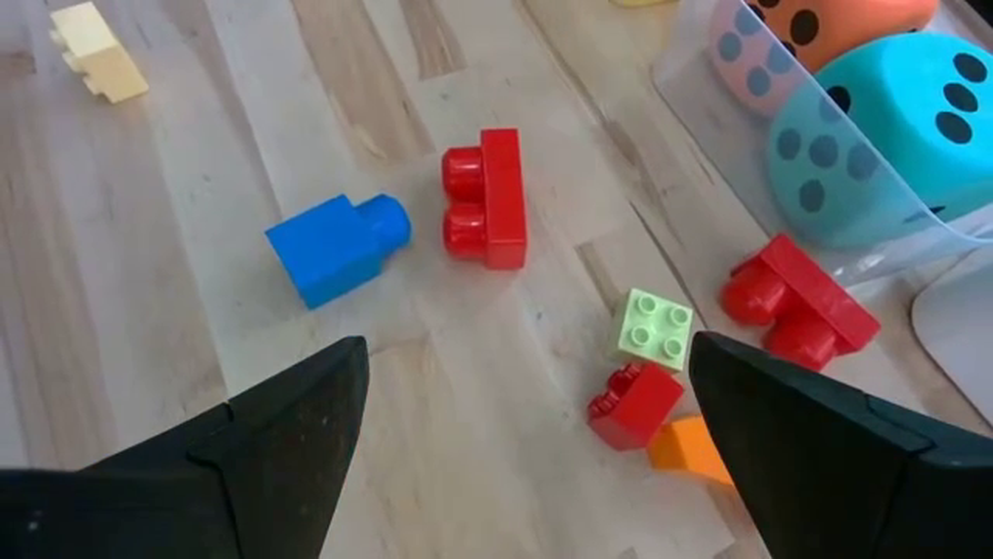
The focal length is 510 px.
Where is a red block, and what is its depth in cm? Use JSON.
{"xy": [484, 230], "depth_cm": 23.2}
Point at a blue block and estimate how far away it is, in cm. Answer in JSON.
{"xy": [335, 243], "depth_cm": 21.6}
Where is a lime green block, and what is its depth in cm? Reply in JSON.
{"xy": [653, 320], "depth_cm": 23.5}
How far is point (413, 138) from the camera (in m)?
0.28
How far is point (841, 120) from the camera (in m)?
0.22
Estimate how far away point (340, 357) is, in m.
0.09
